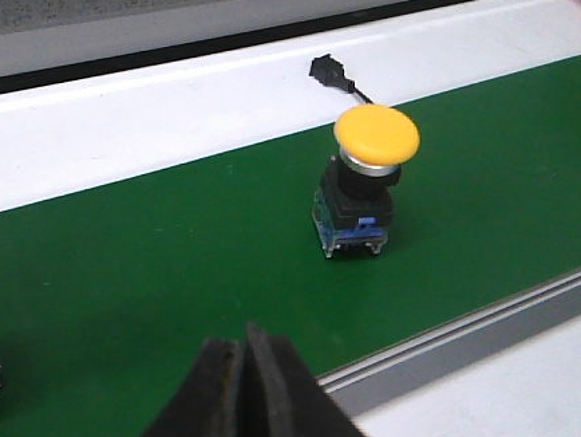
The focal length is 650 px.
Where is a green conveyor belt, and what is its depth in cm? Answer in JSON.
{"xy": [95, 290], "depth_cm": 31.3}
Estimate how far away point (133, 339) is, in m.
0.297
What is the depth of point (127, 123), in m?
0.490
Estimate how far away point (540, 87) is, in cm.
44.9
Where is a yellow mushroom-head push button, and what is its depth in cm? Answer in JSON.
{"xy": [378, 138], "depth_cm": 28.8}
